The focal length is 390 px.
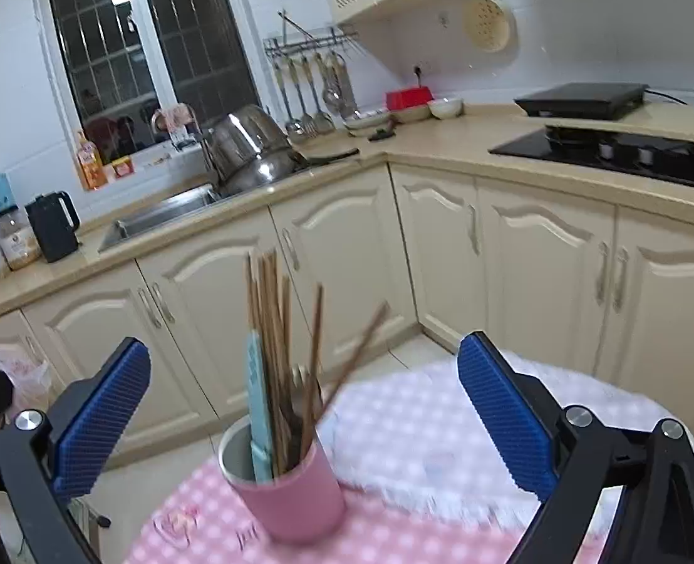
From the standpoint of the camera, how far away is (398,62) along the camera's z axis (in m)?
1.718

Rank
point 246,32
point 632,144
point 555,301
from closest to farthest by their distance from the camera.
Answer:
point 632,144 < point 555,301 < point 246,32

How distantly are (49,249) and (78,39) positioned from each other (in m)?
0.946

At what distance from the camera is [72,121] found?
122.9cm

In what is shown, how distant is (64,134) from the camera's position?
3.853 ft

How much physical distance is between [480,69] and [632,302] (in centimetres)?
114.3

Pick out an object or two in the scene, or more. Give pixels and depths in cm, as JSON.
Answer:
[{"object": "cup", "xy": [290, 491], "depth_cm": 25.4}]

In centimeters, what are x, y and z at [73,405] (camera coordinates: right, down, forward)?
(-6.3, 3.2, 7.2)

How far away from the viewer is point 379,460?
362mm

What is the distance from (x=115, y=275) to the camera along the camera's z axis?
3.193 ft

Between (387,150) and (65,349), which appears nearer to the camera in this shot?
(65,349)

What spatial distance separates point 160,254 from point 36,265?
623 mm

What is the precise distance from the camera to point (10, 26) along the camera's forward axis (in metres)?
0.853

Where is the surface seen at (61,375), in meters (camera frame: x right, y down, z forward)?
(-0.901, 0.340, 0.976)

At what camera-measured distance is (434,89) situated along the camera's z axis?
163.5 centimetres

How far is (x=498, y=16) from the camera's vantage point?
42.57 inches

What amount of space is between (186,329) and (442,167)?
89.6cm

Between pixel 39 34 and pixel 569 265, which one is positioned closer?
pixel 569 265
